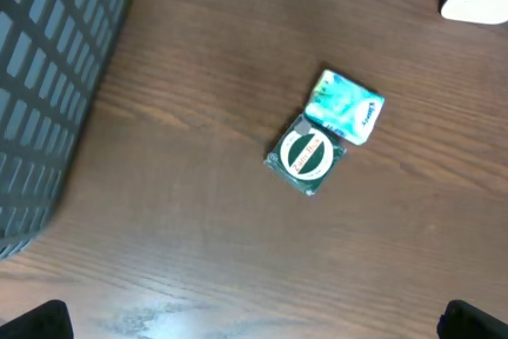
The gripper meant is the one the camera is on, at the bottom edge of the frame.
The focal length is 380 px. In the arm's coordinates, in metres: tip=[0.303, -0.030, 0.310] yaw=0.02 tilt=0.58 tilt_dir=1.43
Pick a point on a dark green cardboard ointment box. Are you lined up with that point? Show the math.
Dark green cardboard ointment box: pixel (308, 152)
Spot straight below the gripper: (220, 253)
Offset right in the picture ≈ 0.090 m
Offset up in the picture ≈ 0.106 m
Picture right, in the arm's axes = (cos(yaw), sin(yaw)) = (cos(0.02), sin(0.02)) = (1.000, 0.020)
Picture up, in the arm's axes = (-sin(yaw), cos(yaw)) = (-0.020, 1.000)
Move = offset right × picture right + offset up × picture up = 0.090 × (1.000, 0.020) + 0.106 × (-0.020, 1.000) = (0.088, 0.108) m
Goal = tip + move = (0.303, -0.030) + (0.088, 0.108) = (0.391, 0.078) m
Length of the move = √(0.088² + 0.108²) = 0.139 m
Lined up (within 0.02 m)? 0.139 ≥ 0.02, so no
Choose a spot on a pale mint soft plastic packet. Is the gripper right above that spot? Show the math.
Pale mint soft plastic packet: pixel (345, 106)
Spot straight below the gripper: (220, 253)
Offset right in the picture ≈ 0.127 m
Offset up in the picture ≈ 0.154 m
Picture right, in the arm's axes = (cos(yaw), sin(yaw)) = (cos(0.02), sin(0.02)) = (1.000, 0.020)
Picture up, in the arm's axes = (-sin(yaw), cos(yaw)) = (-0.020, 1.000)
Move = offset right × picture right + offset up × picture up = 0.127 × (1.000, 0.020) + 0.154 × (-0.020, 1.000) = (0.124, 0.157) m
Goal = tip + move = (0.303, -0.030) + (0.124, 0.157) = (0.427, 0.127) m
Length of the move = √(0.124² + 0.157²) = 0.200 m
Lined up (within 0.02 m)? 0.200 ≥ 0.02, so no
